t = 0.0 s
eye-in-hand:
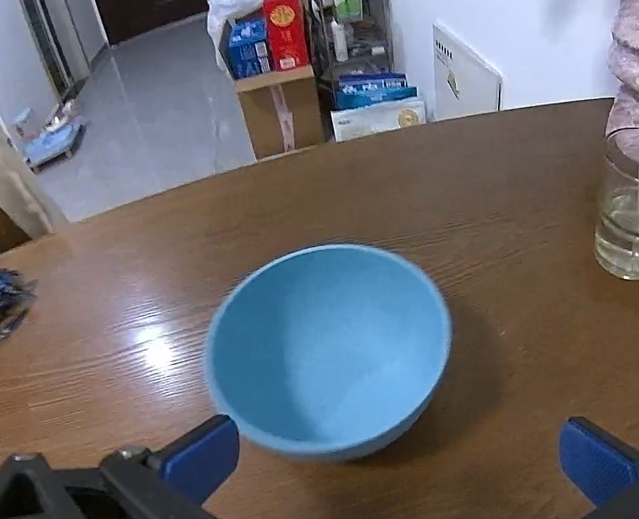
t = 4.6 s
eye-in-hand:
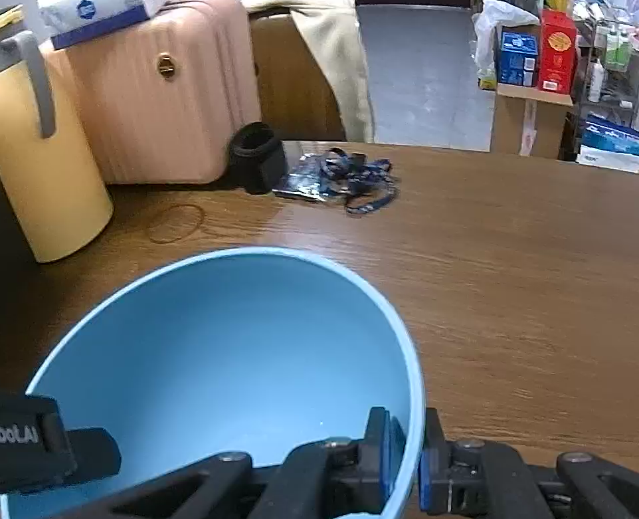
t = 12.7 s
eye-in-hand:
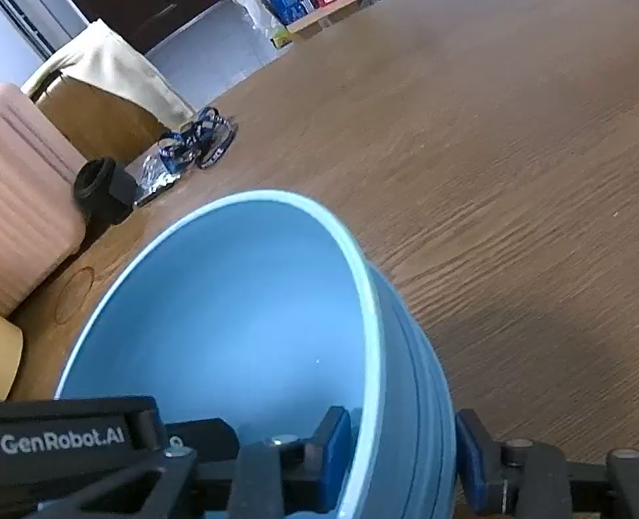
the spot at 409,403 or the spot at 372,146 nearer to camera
The closer one is the spot at 409,403.

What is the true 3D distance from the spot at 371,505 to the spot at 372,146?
Looks like 0.354 metres.

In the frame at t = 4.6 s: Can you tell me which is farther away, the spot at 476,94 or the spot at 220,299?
The spot at 476,94, it's more distant.

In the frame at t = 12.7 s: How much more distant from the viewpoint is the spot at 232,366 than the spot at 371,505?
The spot at 232,366 sits 0.103 metres further back.

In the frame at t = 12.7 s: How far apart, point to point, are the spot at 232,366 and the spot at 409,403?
~0.103 metres

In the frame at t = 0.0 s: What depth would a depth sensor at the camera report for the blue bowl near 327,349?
0.349 metres.

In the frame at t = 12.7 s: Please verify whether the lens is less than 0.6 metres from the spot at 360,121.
Yep

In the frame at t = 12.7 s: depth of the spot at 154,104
Looks like 0.739 metres.

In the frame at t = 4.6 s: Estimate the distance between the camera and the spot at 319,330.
Around 0.178 metres.

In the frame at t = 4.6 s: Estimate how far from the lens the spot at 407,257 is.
Maybe 0.492 metres.

